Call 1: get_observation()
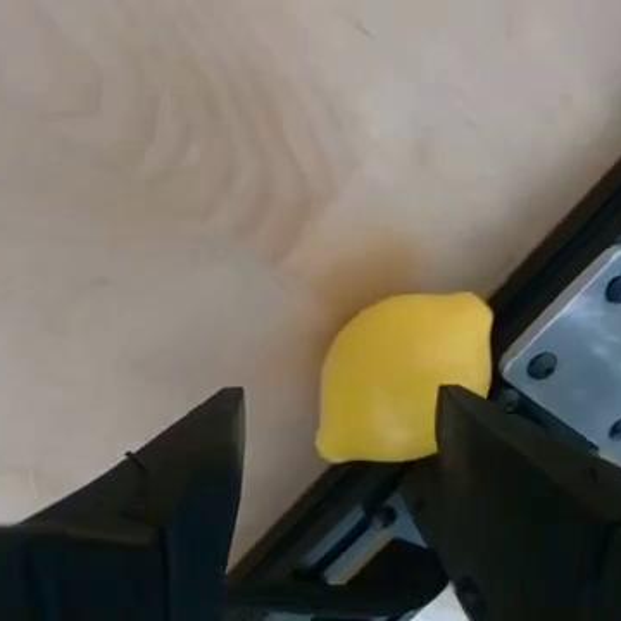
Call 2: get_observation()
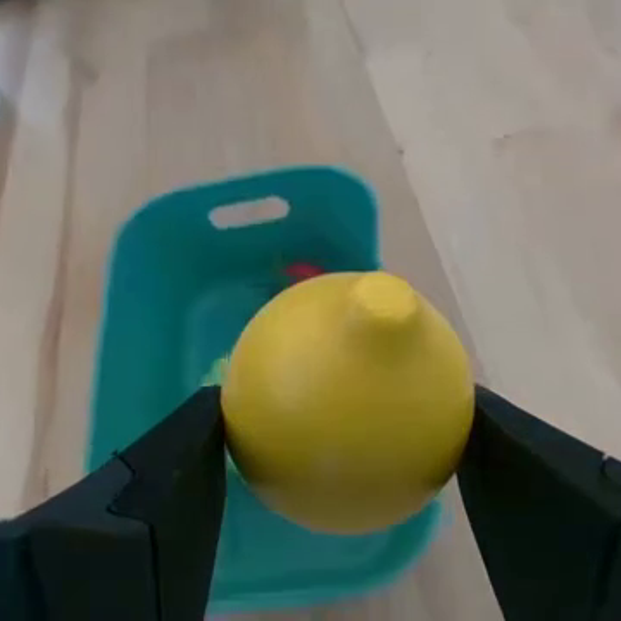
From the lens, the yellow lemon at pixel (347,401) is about 3.2 inches away.
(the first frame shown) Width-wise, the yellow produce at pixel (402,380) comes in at 1.8 inches.
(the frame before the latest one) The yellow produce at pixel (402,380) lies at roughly 5.8 inches from the camera.
